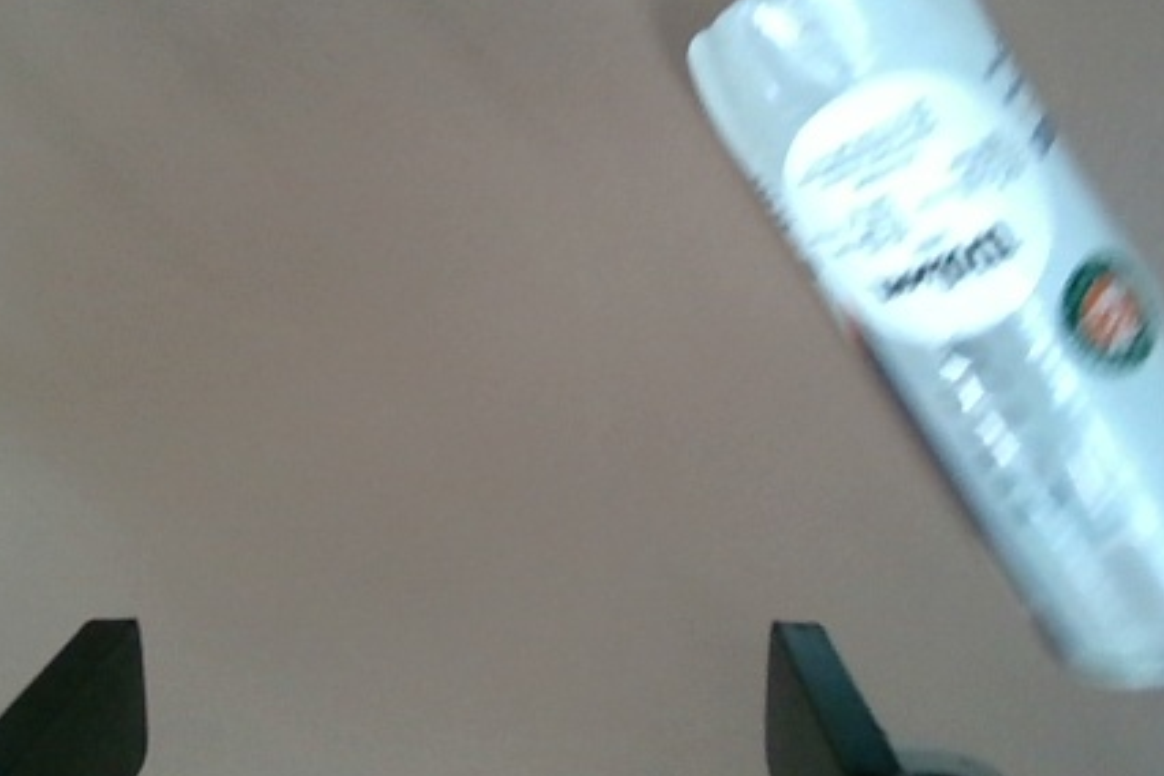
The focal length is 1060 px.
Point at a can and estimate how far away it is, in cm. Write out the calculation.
Pixel: (862, 91)
Opposite edges: (891, 386), (1124, 238)
Size in the image = √((1124 − 891)² + (386 − 238)²) = 276 px
Physical size ≈ 6.8 cm
Depth = focal length × physical size / size in the image = 1060 × 6.8 / 276 = 26.1 cm
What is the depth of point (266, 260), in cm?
39.9
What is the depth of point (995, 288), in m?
0.258
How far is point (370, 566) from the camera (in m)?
0.418
